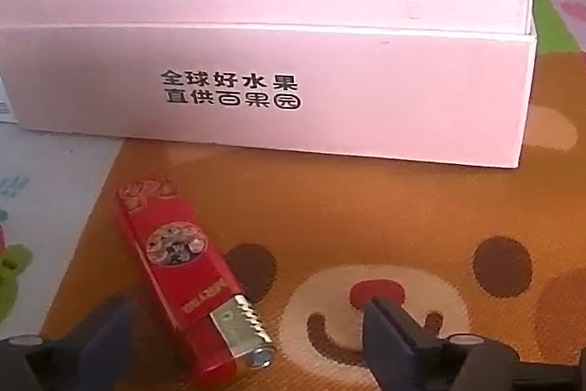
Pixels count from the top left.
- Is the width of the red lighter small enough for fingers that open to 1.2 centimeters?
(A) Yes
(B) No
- (B)
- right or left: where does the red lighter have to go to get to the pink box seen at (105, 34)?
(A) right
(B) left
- (B)
